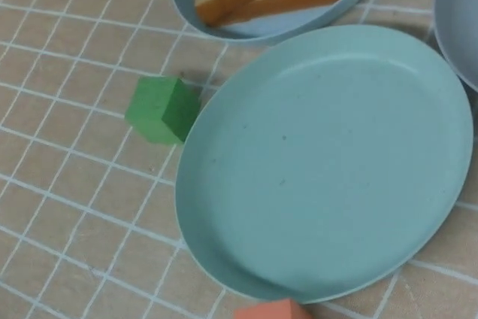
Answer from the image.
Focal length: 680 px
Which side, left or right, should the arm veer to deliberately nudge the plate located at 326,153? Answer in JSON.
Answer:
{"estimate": "right"}
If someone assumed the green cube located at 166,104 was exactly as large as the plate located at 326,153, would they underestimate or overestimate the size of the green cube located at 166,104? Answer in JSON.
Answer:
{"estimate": "overestimate"}
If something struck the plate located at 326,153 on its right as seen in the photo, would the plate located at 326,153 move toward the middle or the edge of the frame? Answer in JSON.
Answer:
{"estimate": "the middle"}
